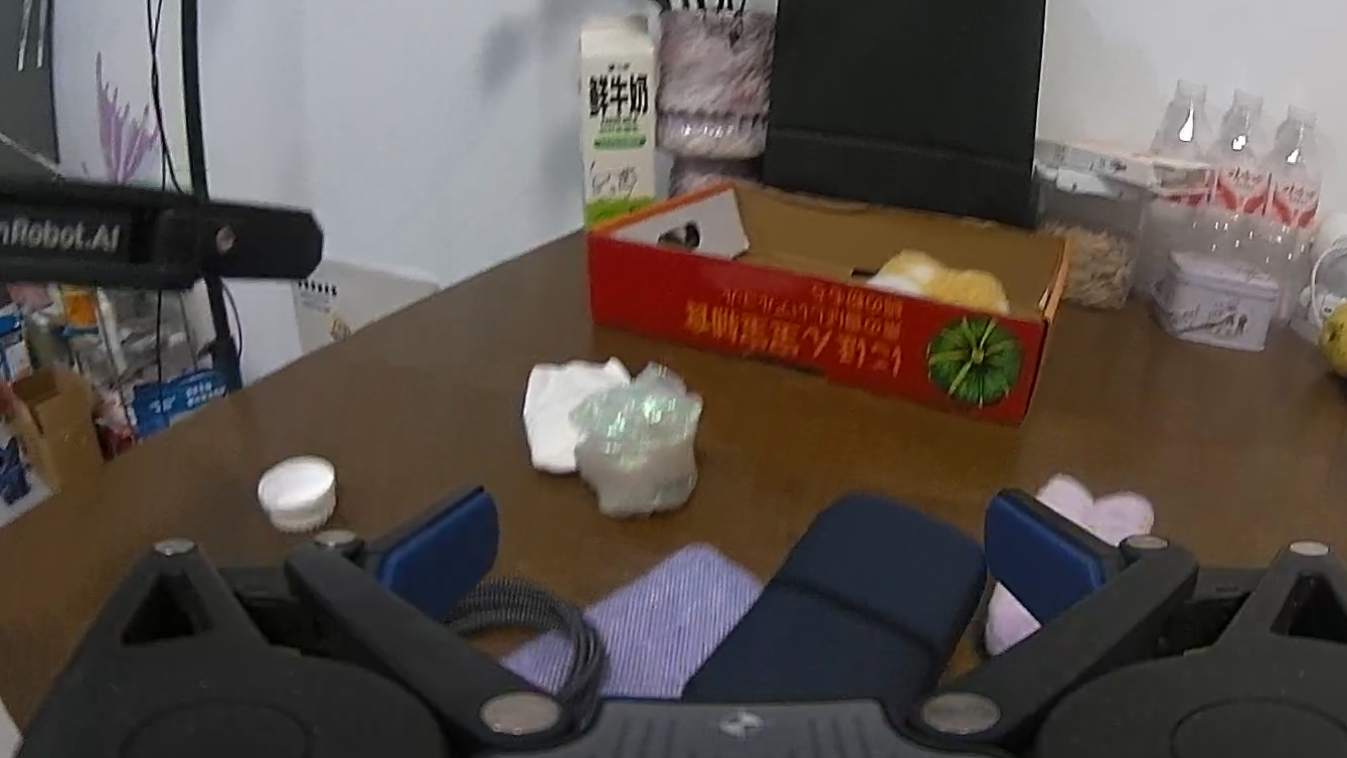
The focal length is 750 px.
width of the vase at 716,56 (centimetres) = 10.9
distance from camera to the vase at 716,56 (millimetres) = 687
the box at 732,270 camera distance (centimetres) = 48.9
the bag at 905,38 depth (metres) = 0.627
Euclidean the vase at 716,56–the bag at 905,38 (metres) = 0.181
